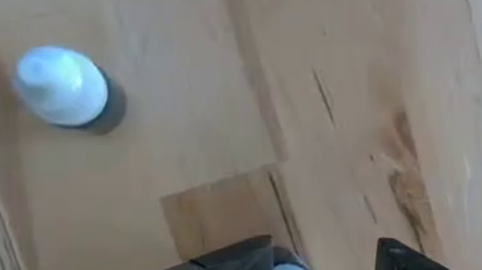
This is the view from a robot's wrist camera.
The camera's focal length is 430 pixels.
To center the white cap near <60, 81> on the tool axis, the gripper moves 6.0 centimeters left and 4.3 centimeters up.
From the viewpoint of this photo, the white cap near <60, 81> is 9.2 centimeters away.
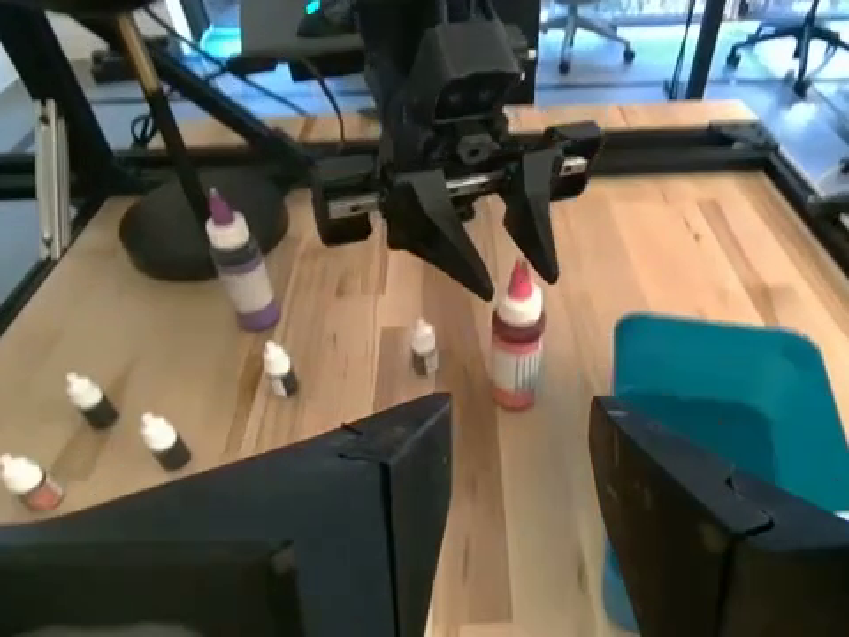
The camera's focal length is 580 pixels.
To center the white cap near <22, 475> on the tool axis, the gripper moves 27.7 centimeters left and 14.7 centimeters down.
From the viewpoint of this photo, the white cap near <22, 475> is 33.5 centimeters away.
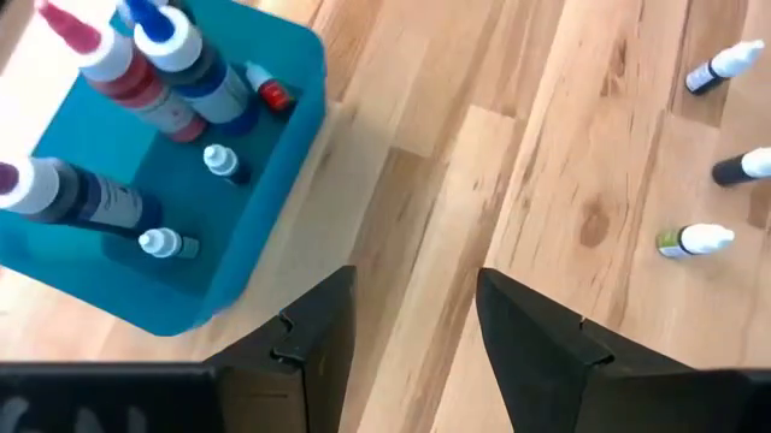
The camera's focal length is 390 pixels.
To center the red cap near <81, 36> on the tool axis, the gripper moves 15.2 centimeters left and 7.4 centimeters up.
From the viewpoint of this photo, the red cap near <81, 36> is 17.8 centimeters away.
